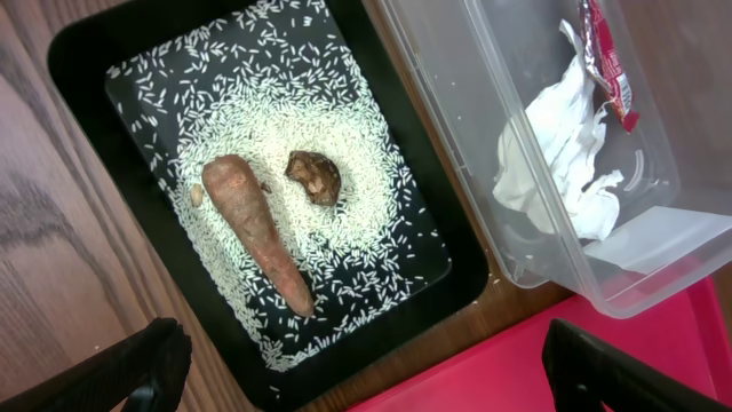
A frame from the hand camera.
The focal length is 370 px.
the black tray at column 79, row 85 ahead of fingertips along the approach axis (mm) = 164
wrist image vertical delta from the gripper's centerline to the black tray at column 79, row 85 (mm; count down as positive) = -40
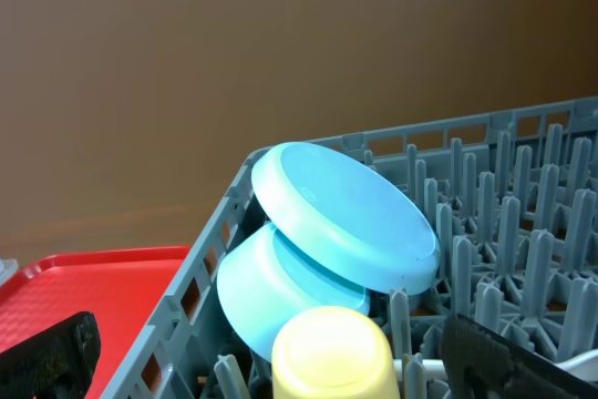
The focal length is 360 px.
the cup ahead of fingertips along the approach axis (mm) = 53
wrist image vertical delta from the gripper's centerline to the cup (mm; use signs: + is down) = +64
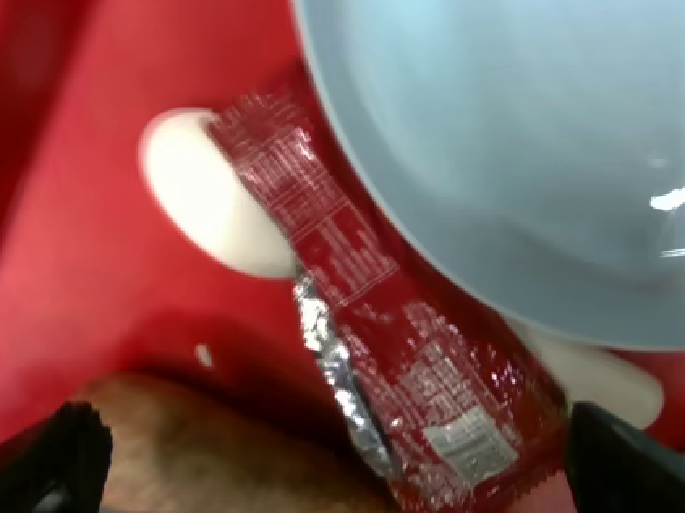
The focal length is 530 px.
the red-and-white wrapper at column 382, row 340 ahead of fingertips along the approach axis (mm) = 29
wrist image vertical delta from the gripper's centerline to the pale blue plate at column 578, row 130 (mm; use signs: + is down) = -42
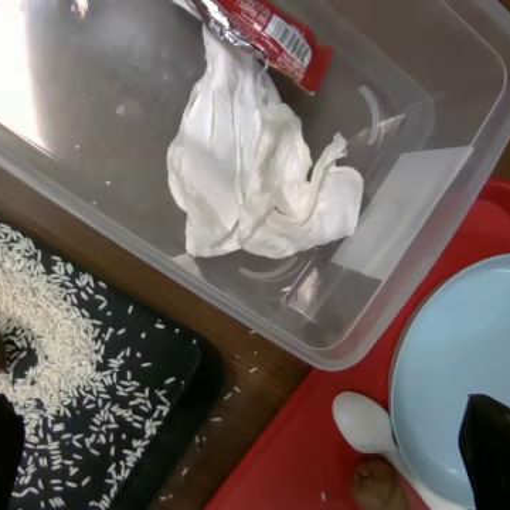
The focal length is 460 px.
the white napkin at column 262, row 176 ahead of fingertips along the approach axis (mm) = 195
